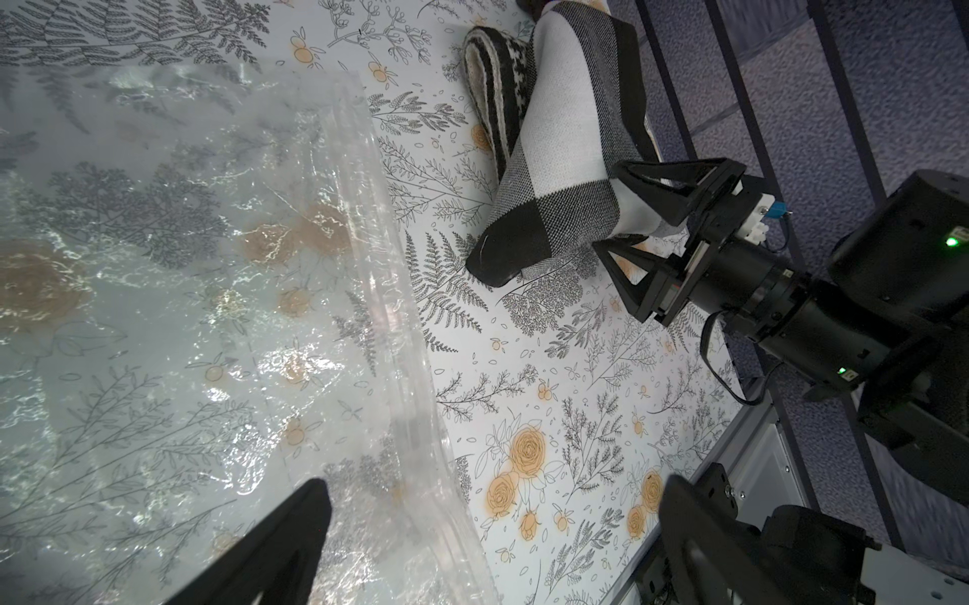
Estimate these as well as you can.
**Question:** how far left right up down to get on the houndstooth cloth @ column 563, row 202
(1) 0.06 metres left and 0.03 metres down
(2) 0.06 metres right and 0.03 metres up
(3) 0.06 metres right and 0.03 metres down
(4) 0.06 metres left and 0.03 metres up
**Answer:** (2)

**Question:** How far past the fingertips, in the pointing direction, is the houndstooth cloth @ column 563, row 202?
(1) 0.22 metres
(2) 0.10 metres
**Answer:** (1)

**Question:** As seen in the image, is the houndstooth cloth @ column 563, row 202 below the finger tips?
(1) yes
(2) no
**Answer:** (2)

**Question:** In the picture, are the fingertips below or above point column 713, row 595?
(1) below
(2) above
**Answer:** (2)

